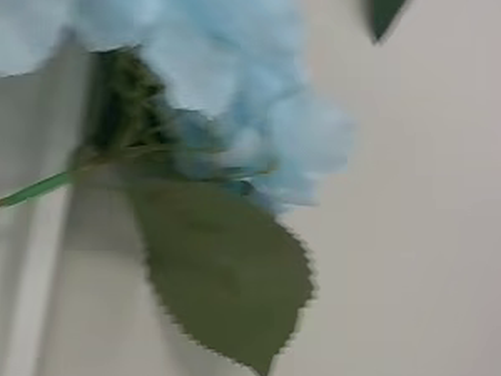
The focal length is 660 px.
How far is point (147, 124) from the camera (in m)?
0.288
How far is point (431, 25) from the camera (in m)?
0.416
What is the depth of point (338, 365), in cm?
38.1
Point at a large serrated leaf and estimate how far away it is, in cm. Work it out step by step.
Position in the image: (222, 271)
Edges: (137, 219), (298, 315)
Span in pixels = √((298 − 137)² + (315 − 219)²) = 187 px
Actual span ≈ 8.8 cm
Distance = focal length × actual span ÷ span in pixels = 660 × 8.8 ÷ 187 = 31.1 cm
